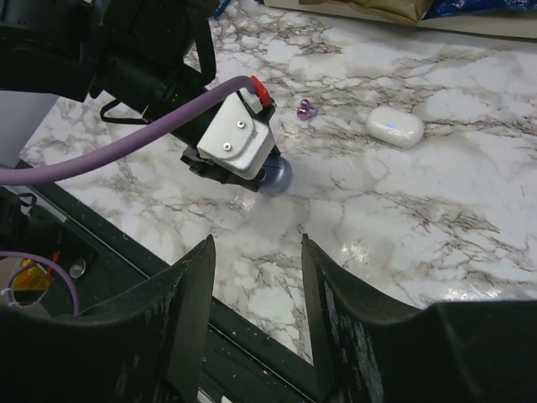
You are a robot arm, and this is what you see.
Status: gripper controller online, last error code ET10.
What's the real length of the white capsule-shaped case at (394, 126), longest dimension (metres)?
0.067

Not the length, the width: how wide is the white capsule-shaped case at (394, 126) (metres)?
0.039

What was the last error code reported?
ET10

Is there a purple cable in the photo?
Yes, there is.

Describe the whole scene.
A black robot arm with a purple cable and a white plate near its end reaches over a white surface with grey marble veining. A rounded white case and a small purple object lie on the surface, and some packages are along the top edge. Two dark gripper fingers come up from the bottom of the view.

